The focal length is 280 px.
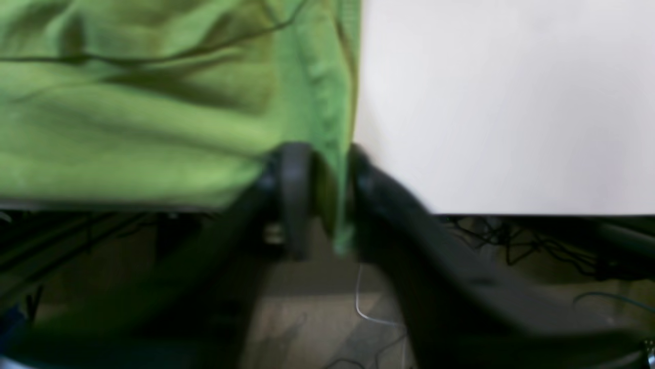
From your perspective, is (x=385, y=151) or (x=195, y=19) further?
(x=385, y=151)

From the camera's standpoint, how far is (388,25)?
11.6cm

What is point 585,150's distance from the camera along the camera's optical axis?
0.149 m

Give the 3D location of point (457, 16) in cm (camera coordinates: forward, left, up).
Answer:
(12.1, -5.6, 7.3)

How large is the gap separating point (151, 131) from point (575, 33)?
195mm

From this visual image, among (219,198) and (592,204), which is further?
(592,204)

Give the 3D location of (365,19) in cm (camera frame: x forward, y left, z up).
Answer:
(11.4, -1.5, 6.7)

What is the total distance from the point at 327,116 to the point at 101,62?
0.079m

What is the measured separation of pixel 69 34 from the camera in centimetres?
9.0

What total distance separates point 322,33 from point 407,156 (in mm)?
63

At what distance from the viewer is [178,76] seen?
10.0cm

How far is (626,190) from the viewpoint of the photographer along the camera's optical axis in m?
0.161

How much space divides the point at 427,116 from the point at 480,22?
4.6 centimetres

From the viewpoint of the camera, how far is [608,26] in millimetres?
137

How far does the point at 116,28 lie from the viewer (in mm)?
92

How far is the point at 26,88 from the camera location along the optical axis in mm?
91

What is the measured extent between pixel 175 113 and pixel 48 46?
0.042 metres

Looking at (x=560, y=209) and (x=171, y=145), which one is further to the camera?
(x=560, y=209)

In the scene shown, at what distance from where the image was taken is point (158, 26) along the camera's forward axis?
0.311 ft

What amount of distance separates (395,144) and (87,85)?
0.388 ft

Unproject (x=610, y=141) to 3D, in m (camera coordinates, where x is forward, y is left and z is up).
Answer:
(0.151, -0.154, 0.024)
